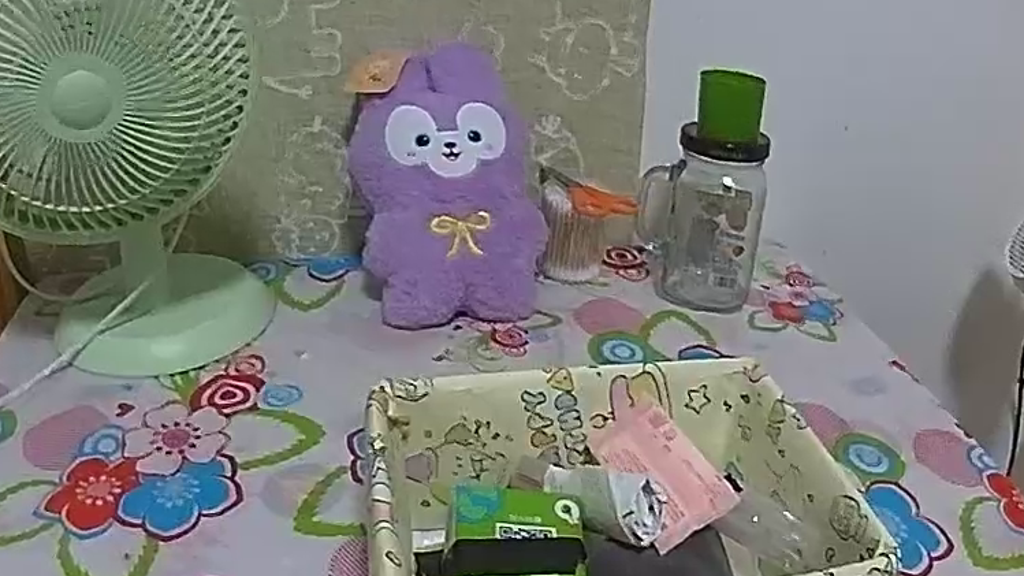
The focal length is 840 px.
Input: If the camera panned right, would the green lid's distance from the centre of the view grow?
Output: no
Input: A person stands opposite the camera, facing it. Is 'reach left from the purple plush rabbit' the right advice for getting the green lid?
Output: yes
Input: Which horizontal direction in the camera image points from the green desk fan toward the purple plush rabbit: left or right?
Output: right
